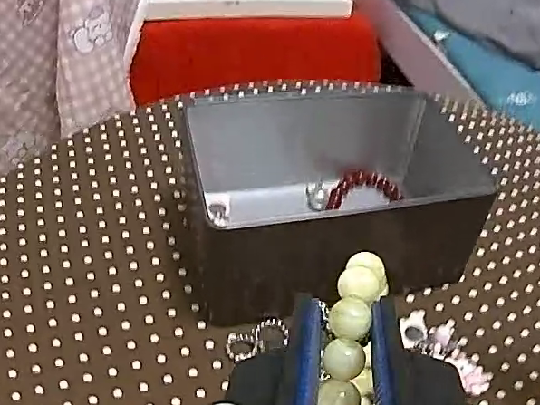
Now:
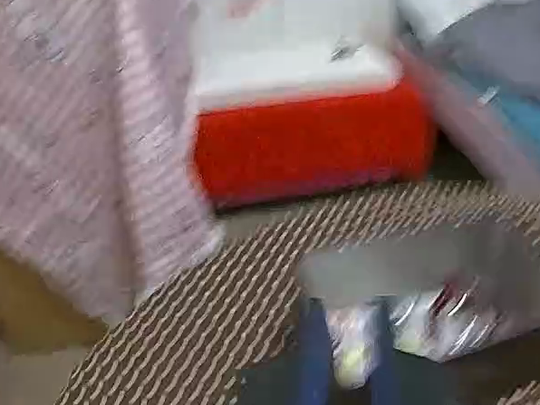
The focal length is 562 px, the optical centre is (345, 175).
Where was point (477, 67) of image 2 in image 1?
[434, 7]
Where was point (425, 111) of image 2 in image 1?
[375, 44]
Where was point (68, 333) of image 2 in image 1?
out of view
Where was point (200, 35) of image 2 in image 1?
out of view
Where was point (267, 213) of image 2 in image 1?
hidden
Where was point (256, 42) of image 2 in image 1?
out of view
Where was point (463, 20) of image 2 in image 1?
out of view
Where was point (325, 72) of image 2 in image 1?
out of view
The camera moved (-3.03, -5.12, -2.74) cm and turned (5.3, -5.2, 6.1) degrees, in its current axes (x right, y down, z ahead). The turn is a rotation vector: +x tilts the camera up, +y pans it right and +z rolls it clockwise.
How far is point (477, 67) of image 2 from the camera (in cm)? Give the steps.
Match in image 1: (434, 7)
Lens distortion: too large to triangulate
Depth ≈ 140.6 cm
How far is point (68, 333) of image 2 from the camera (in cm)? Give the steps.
Match in image 1: out of view, so can't triangulate
Depth ≈ 111.3 cm
